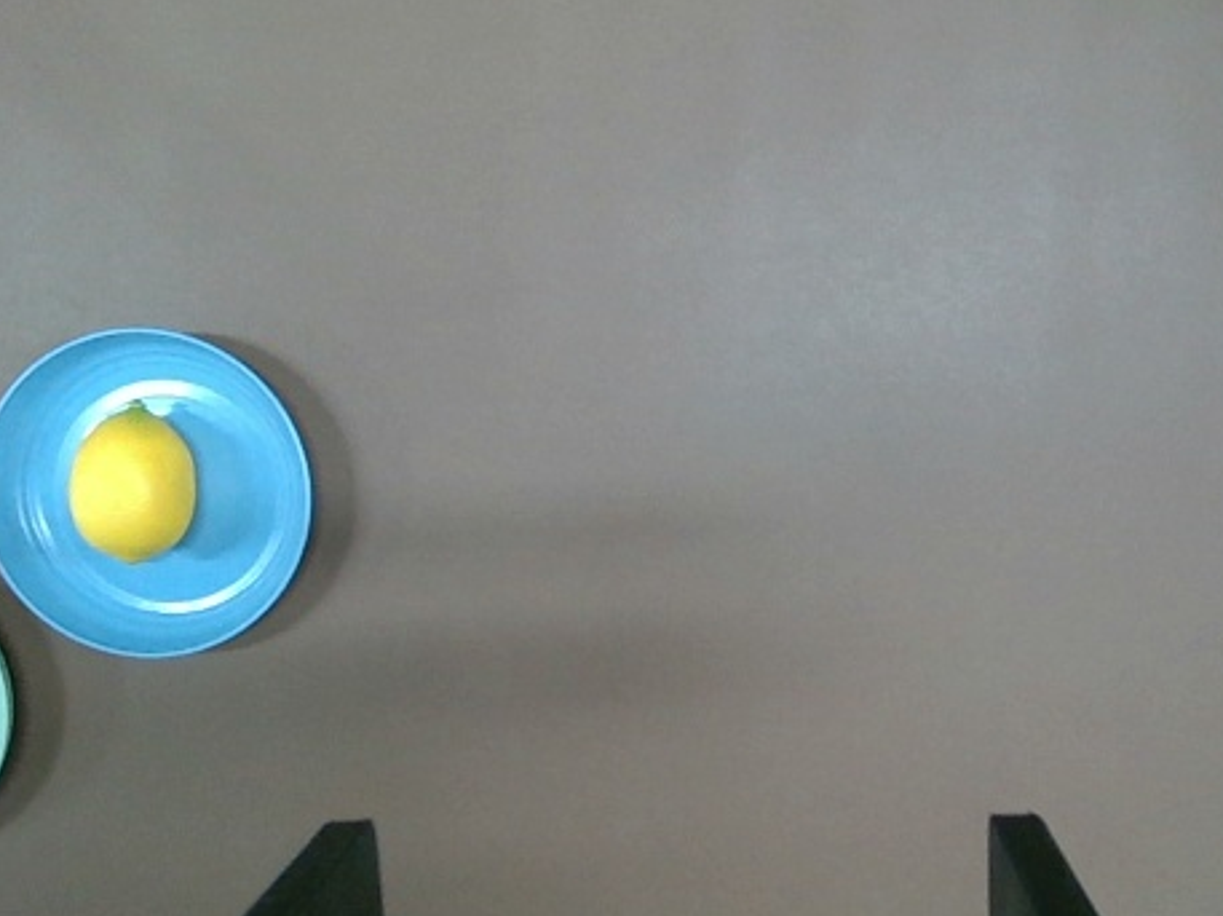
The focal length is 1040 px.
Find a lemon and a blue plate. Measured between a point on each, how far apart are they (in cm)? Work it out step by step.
Lemon: at (132, 483), depth ≈ 58.3 cm
Blue plate: at (255, 574), depth ≈ 63.5 cm
Gap in the image plane ≈ 7.3 cm
Depth gap = 63.5 - 58.3 = 5.2 cm
Total distance = √(gap in the image plane² + depth gap²) = √(7.3² + 5.2²) = 9.0 cm
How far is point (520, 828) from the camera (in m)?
0.659
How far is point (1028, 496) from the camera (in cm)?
64.2
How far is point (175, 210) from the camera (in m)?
0.628
